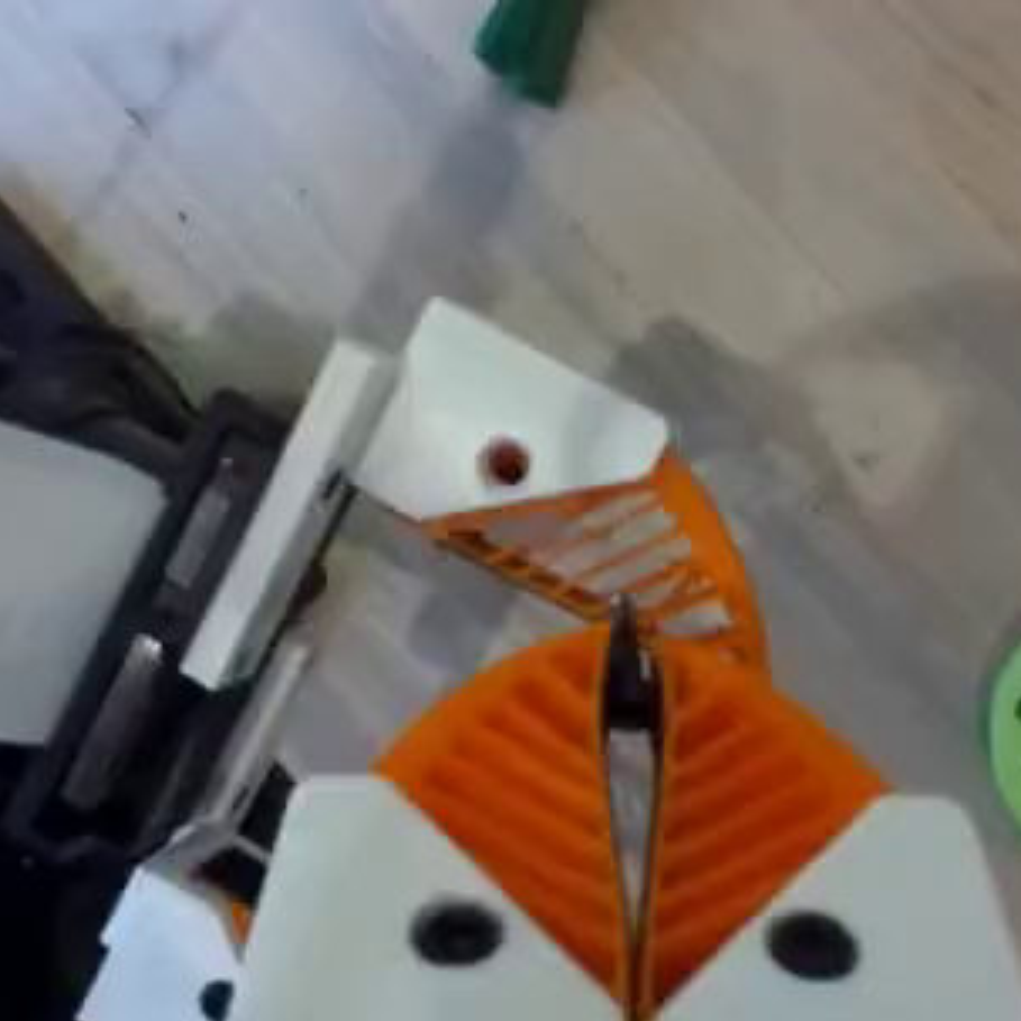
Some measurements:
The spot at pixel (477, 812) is 28 centimeters above the table.
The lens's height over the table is 40 centimeters.
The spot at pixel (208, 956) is 19 centimeters above the table.
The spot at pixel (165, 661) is 19 centimeters above the table.
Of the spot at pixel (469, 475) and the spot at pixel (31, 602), the spot at pixel (31, 602) is higher.
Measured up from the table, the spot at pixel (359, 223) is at 0 centimeters.
